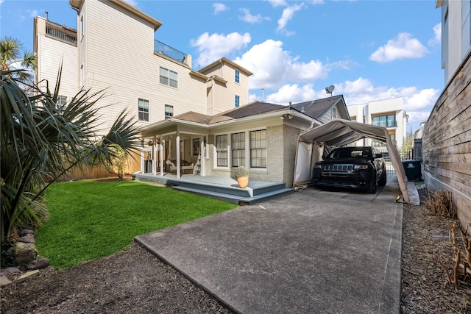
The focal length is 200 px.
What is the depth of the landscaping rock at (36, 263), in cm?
272.1
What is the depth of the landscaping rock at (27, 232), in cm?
361.1
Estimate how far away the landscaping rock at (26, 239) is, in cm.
329.9
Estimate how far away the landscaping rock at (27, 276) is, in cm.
248.5
